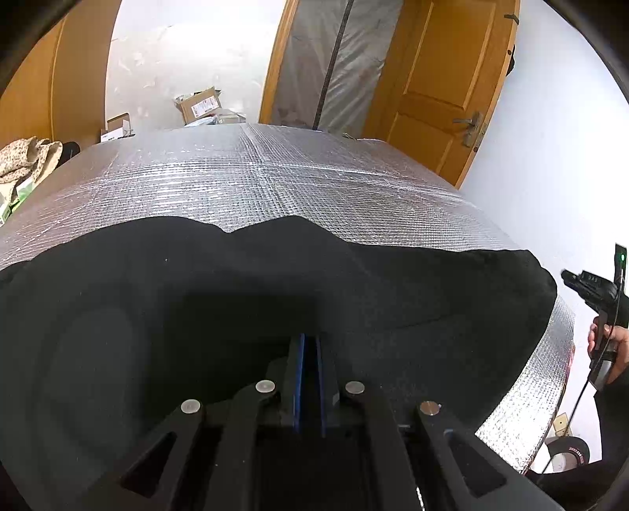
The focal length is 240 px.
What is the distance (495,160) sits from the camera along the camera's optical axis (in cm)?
74.5

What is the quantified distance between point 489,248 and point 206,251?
37.3 centimetres

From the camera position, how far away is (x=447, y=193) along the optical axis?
1.405 ft

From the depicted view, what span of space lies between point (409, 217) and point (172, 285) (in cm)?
27.3

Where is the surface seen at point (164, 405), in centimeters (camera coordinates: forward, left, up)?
(8.1, 6.5, -5.7)

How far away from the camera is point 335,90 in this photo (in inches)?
52.27

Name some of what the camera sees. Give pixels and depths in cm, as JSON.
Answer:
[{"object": "silver foil-covered table", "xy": [275, 173], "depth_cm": 28.4}, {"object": "black garment", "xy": [196, 298], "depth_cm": 11.7}, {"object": "cardboard box", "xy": [201, 103], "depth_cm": 86.8}]

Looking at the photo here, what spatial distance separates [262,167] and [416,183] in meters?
0.289

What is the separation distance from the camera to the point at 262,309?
126 mm

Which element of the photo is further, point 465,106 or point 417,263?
point 465,106

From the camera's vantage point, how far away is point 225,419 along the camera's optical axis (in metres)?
0.064

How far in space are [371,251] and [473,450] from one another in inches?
6.39

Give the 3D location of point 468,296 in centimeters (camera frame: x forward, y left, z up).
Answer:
(18.9, -14.4, -1.9)

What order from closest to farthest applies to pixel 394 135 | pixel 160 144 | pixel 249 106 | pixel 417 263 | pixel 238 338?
1. pixel 238 338
2. pixel 417 263
3. pixel 160 144
4. pixel 249 106
5. pixel 394 135

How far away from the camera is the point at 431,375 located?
0.426 ft

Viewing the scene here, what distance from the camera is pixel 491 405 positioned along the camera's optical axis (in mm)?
118

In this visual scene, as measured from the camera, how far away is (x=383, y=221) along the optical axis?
25.4 centimetres

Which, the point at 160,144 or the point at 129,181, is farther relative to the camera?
the point at 160,144
